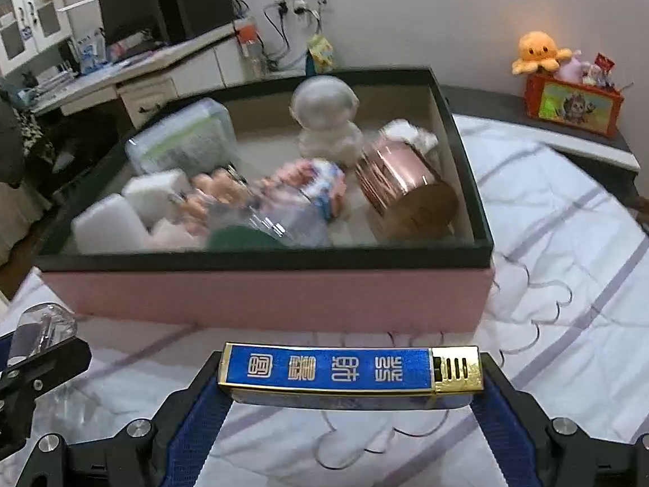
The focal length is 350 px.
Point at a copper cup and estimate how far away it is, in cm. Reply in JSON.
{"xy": [413, 202], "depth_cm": 17.7}
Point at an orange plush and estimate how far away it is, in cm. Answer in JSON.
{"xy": [538, 49], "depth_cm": 79.7}
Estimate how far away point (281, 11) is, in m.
1.095
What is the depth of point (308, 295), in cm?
15.2
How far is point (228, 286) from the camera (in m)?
0.152
